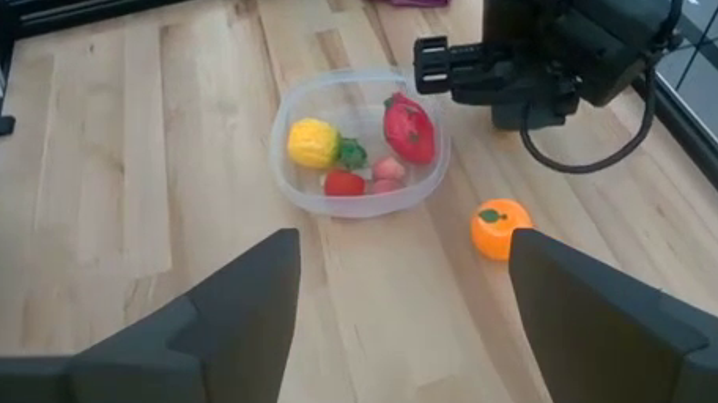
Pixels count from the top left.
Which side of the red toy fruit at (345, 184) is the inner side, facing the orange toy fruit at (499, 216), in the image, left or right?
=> right
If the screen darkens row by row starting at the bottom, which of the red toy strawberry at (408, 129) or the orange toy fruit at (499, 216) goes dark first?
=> the orange toy fruit
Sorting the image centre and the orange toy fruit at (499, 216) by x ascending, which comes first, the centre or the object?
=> the centre
